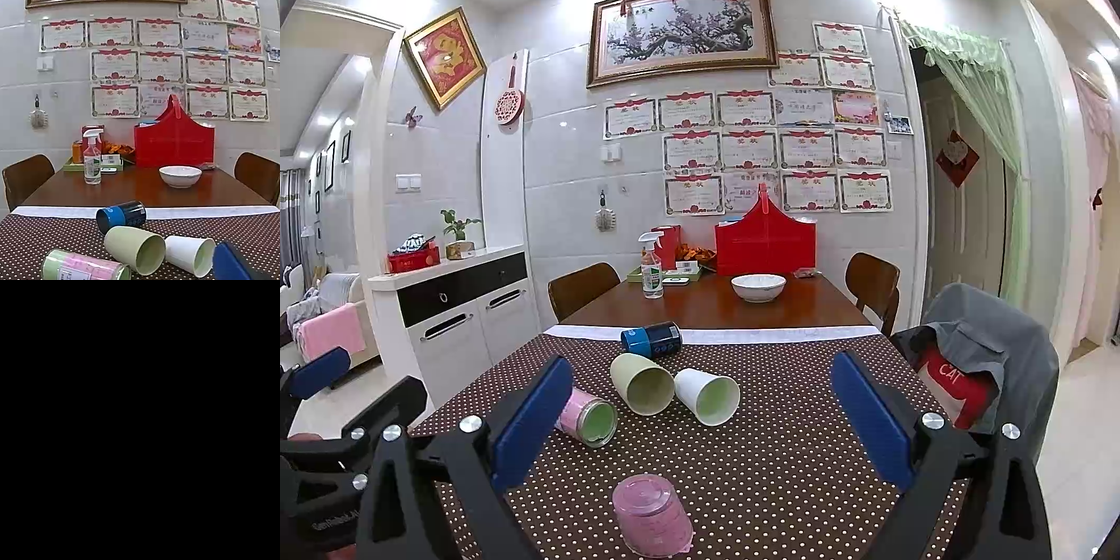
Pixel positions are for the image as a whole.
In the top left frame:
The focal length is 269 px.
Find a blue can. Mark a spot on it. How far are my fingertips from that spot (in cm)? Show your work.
Where the fingertips would meet: at (100, 239), depth ≈ 13.1 cm
Blue can: at (121, 216), depth ≈ 61.9 cm
Forward = object depth - fingertip depth = 61.9 - 13.1 = 48.8 cm
Right of the fingertips ≈ 4.8 cm
Down from the fingertips ≈ 7.5 cm
Total distance = √(forward² + right² + down²) = √(48.8² + 4.8² + 7.5²) = 49.6 cm
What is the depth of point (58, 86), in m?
1.51
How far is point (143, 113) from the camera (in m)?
1.51
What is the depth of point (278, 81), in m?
1.38
